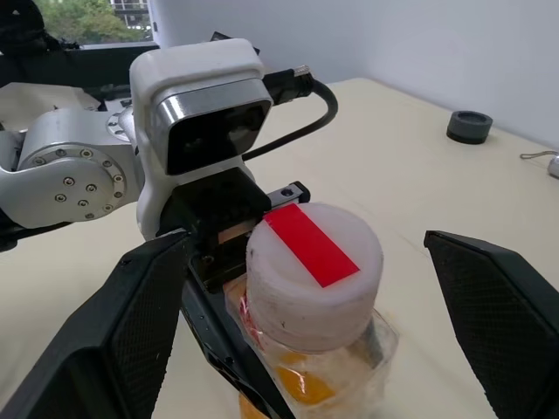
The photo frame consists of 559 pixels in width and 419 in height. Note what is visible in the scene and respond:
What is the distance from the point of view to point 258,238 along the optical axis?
0.108 metres

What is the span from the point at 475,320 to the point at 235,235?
0.325 feet

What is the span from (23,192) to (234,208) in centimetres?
13.1

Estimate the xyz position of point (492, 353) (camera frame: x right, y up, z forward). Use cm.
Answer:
(4.7, -3.1, 7.3)

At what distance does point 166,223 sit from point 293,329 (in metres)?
0.101

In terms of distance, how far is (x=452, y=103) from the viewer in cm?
70.6

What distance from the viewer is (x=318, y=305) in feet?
0.297

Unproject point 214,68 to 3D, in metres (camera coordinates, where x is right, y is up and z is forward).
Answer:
(-0.021, 0.050, 0.121)

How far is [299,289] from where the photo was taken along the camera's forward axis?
0.092 m

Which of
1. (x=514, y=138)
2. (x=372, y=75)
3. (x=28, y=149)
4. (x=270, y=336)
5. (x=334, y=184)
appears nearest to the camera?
(x=270, y=336)

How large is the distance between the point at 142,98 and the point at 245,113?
0.120 feet

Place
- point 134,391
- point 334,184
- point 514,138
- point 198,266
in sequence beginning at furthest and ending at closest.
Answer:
point 514,138 → point 334,184 → point 198,266 → point 134,391

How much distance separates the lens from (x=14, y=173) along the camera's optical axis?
18.9 cm

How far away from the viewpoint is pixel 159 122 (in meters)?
0.119

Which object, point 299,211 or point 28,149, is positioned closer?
point 299,211

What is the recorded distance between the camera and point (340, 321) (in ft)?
0.309

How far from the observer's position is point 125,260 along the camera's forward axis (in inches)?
2.96

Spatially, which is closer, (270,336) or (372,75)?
(270,336)

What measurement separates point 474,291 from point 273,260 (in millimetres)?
51

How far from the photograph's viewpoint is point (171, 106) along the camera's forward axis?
11.5 centimetres

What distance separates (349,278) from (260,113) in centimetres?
7.5

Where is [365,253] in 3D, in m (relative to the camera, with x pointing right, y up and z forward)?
(0.027, -0.013, 0.102)

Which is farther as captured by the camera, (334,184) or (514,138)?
(514,138)
